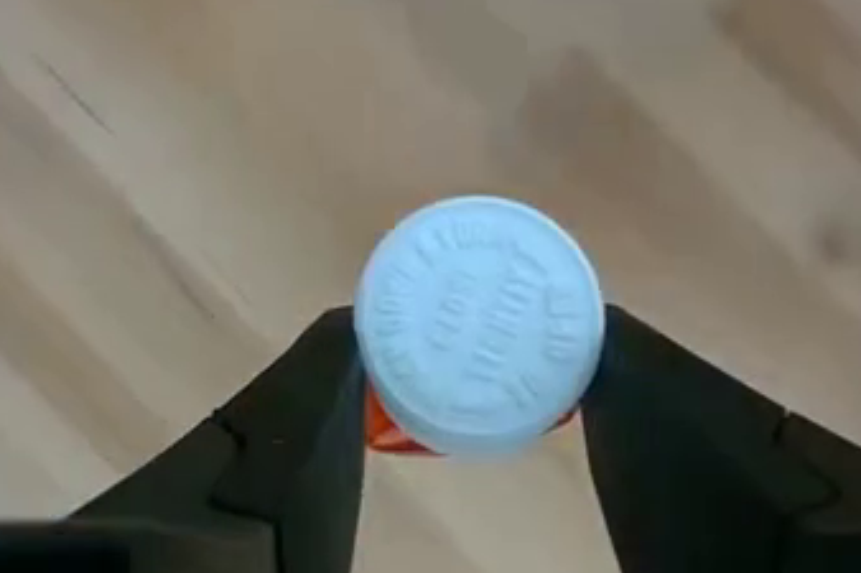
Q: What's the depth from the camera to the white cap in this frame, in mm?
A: 95
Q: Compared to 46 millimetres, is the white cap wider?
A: No
